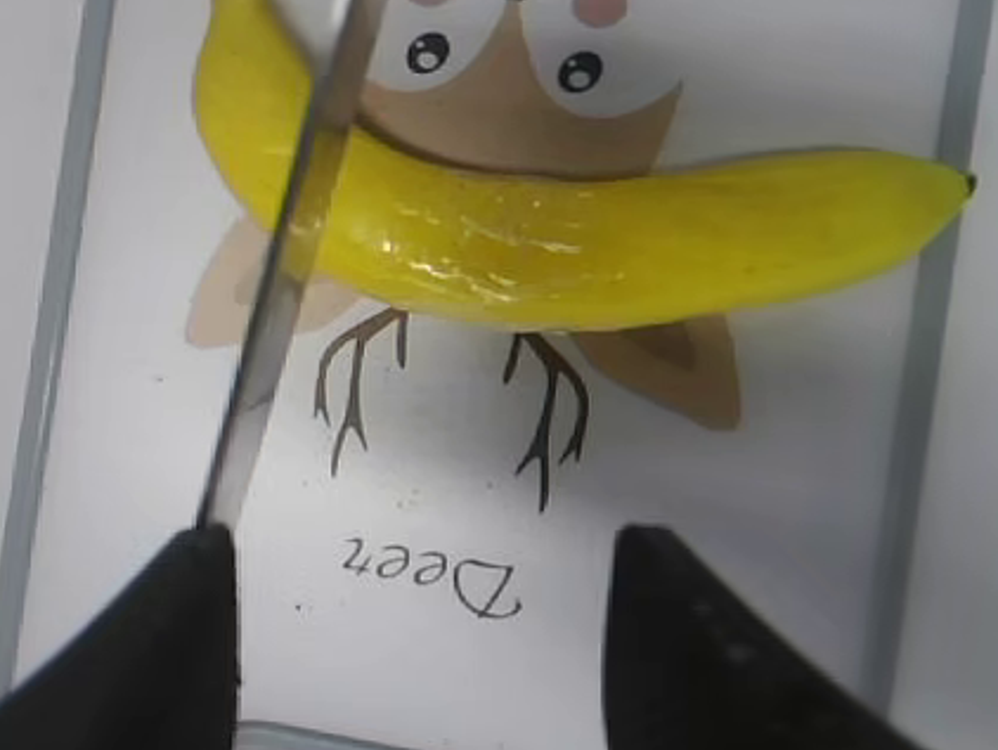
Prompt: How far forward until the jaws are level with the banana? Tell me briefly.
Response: About 14.2 cm.

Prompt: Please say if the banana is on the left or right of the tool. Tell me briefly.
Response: From what I can see, right.

